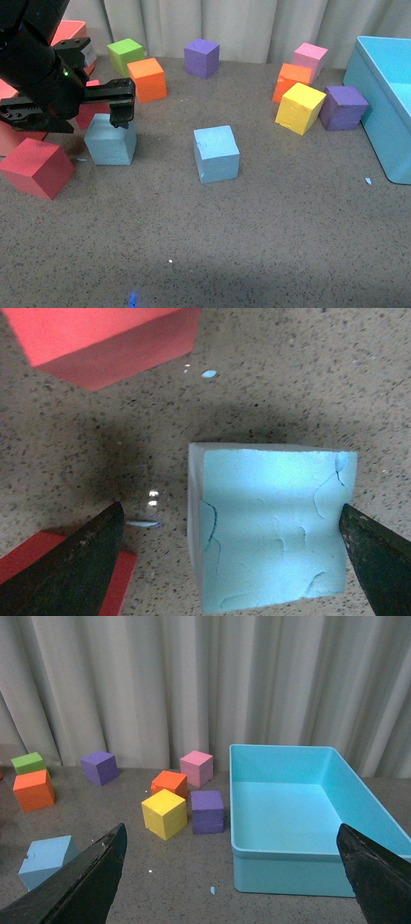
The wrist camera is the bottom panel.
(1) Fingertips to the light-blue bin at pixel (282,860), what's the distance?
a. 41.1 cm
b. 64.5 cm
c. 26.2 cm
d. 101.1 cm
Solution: c
